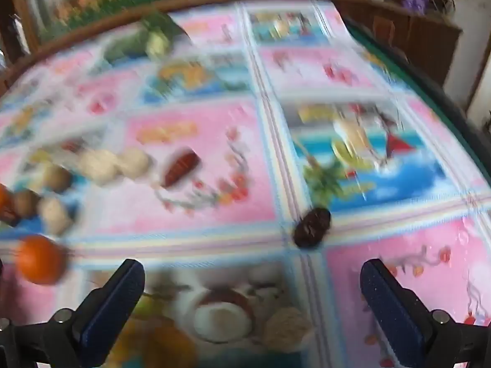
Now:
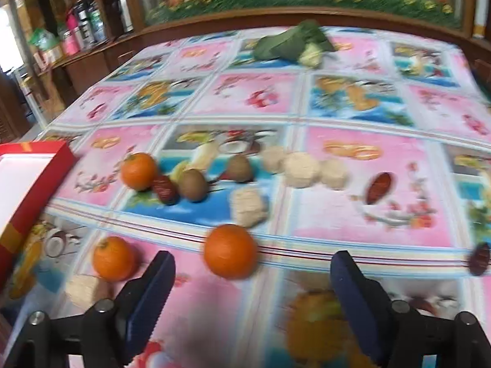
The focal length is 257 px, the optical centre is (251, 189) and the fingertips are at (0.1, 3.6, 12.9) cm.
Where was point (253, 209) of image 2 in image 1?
[56, 218]
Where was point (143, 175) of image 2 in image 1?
out of view
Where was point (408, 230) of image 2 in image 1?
[214, 209]
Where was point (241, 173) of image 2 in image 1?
[57, 184]
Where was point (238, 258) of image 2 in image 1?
[41, 266]
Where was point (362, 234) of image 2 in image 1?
[158, 223]
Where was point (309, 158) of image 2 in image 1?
[108, 154]
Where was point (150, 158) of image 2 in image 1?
[3, 187]
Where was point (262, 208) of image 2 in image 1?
[64, 215]
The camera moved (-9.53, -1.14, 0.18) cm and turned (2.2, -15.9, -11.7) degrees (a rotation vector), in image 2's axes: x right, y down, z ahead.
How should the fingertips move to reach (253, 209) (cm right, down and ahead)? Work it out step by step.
Match in image 1: (56, 218)
Lens distortion: too large to triangulate
Depth by eye ≈ 16.7 cm
Right of the camera = (x − centre x) × depth / focal length = (253 − 251) × 16.7 / 257 = 0.1 cm
Down from the camera = (y − centre y) × depth / focal length = (209 − 189) × 16.7 / 257 = 1.3 cm
From the fingertips = (right, down, depth) − fingertips = (0.1, 1.3, 16.7) − (0.1, 3.6, 12.9) = (0.0, -2.3, 3.8) cm
Would closing now pinch that exact spot? no
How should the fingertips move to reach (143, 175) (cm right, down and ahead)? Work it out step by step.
Match in image 1: out of view, so can't triangulate
Depth by eye ≈ 20.4 cm
Right of the camera ≈ -9.2 cm
Down from the camera ≈ -1.2 cm
From the fingertips = (right, down, depth) − fingertips = (-9.2, -1.2, 20.4) − (0.1, 3.6, 12.9) = (-9.3, -4.8, 7.5) cm
Would closing now pinch that exact spot? no
